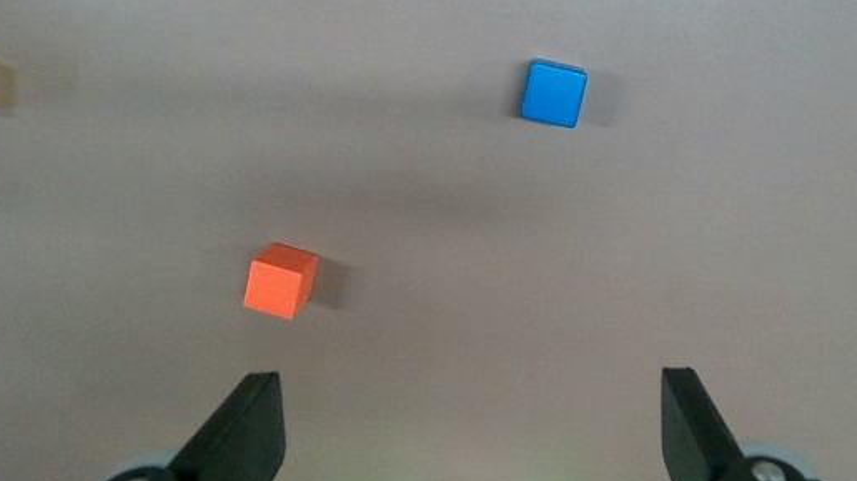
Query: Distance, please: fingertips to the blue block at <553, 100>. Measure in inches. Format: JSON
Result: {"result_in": 16.2}
